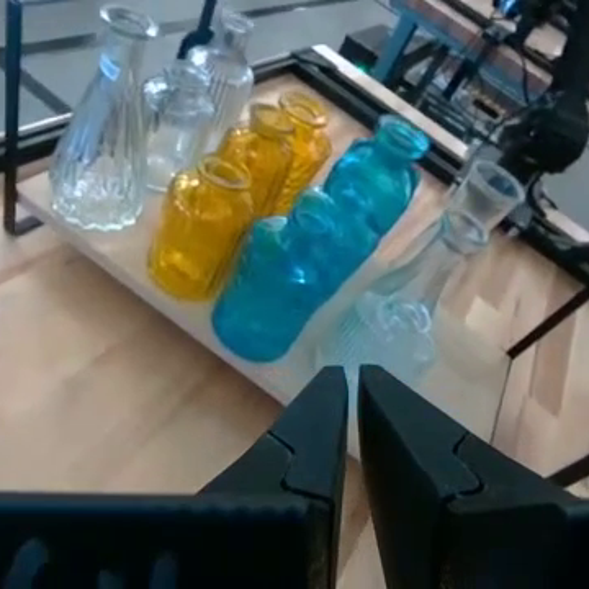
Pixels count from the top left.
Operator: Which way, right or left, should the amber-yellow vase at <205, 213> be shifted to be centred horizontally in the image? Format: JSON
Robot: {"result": "right"}
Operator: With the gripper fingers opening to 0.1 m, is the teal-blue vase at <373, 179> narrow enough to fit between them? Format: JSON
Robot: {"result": true}
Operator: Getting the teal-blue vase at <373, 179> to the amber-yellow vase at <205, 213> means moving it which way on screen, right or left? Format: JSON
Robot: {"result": "left"}
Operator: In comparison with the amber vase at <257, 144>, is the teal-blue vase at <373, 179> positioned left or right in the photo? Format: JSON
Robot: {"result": "right"}
